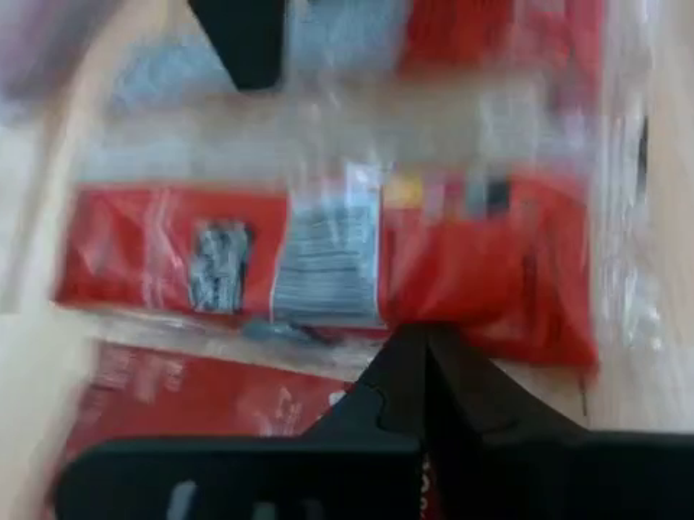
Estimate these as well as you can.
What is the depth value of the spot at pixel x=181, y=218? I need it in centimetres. Approximately 14.1 cm.
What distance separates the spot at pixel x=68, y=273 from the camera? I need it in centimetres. Approximately 15.4 cm.
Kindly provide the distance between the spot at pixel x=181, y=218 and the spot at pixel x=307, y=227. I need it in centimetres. Approximately 4.3 cm.
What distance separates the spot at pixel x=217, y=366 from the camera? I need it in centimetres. Approximately 13.2 cm.
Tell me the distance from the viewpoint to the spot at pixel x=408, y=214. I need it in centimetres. Approximately 11.2 cm.
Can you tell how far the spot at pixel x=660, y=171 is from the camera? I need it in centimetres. Approximately 10.7 cm.
